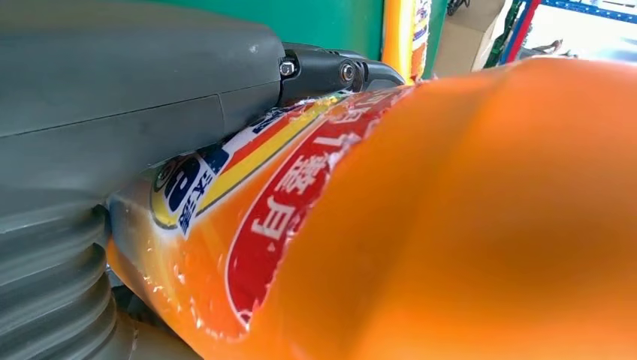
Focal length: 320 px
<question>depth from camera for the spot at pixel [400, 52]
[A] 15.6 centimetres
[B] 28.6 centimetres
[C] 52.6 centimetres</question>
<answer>C</answer>
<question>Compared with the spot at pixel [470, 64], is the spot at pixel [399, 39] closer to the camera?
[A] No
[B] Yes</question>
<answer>B</answer>
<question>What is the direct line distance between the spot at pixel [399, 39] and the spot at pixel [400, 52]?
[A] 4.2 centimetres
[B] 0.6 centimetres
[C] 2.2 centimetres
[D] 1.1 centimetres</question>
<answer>C</answer>
